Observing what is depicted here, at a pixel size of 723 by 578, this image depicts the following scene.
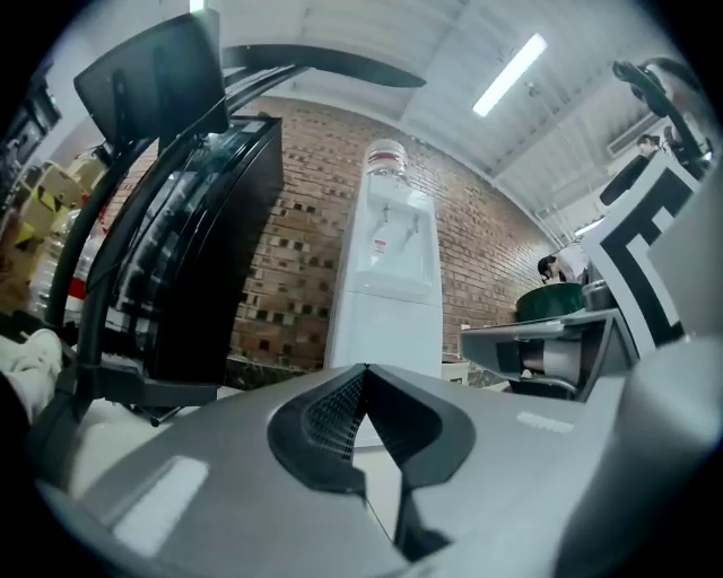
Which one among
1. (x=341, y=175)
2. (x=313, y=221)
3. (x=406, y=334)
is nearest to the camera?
(x=406, y=334)

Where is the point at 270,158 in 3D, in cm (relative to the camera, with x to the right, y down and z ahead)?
(-37.7, -52.4, 54.8)

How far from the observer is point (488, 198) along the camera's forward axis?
1701 millimetres

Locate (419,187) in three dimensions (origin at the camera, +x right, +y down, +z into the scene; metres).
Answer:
(0.459, -0.805, 1.237)

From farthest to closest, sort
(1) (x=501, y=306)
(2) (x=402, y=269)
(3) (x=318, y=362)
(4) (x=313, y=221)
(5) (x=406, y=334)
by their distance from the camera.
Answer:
(1) (x=501, y=306)
(4) (x=313, y=221)
(3) (x=318, y=362)
(2) (x=402, y=269)
(5) (x=406, y=334)

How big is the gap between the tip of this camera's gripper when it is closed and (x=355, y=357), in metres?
0.278

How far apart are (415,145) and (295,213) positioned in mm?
1581

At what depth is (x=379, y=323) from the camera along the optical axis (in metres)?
0.404

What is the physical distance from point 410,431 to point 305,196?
1058 mm

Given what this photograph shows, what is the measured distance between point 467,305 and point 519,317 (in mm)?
741

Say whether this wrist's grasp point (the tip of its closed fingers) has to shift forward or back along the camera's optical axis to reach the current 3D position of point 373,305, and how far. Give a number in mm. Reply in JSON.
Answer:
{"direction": "forward", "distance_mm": 302}

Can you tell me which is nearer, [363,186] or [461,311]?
[363,186]

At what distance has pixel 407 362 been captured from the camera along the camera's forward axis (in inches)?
15.67

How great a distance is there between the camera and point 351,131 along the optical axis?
3.936ft

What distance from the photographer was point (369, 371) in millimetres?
98

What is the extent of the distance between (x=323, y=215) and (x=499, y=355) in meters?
0.959

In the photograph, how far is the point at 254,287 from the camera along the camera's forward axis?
2.230 ft

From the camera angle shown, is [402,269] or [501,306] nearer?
[402,269]

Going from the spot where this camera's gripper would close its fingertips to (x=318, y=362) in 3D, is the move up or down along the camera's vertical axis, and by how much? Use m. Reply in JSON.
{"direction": "down", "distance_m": 0.276}

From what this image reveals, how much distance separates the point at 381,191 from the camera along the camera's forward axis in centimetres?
52.6

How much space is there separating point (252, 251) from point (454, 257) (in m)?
1.243

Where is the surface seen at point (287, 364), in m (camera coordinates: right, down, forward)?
(-0.316, 0.324, 0.644)

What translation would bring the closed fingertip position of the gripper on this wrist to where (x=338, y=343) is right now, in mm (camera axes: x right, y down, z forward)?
(-63, 73, 254)

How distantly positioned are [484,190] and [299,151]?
213.5 centimetres

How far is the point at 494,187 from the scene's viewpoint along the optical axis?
1.922 meters

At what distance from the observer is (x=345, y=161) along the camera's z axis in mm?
1053

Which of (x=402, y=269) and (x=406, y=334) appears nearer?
(x=406, y=334)
